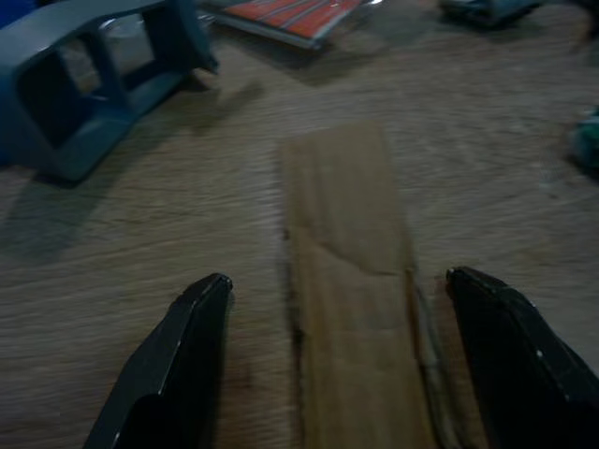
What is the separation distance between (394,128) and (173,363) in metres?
0.12

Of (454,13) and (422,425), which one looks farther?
(454,13)

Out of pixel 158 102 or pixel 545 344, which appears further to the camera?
pixel 158 102

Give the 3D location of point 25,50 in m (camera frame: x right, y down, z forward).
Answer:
(-0.090, -0.056, 0.119)

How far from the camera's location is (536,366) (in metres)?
0.07

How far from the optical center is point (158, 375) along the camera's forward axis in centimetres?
6.6

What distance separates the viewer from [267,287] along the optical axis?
4.39 inches

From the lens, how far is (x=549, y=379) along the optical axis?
6.5cm

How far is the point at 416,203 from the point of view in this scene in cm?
12.7

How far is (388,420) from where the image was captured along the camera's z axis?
0.281ft

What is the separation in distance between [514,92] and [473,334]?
0.389ft

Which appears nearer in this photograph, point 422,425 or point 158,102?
point 422,425

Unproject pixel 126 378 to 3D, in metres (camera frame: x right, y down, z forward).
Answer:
(-0.032, 0.027, 0.066)

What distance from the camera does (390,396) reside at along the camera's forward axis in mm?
88

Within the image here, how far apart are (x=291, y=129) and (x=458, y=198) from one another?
0.07 m

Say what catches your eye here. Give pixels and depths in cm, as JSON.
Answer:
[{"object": "orange packet", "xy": [289, 14], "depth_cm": 19.0}, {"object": "brown cardboard strip", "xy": [351, 281], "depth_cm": 10.8}]

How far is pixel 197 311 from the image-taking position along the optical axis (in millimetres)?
83

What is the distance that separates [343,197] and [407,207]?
0.071 feet
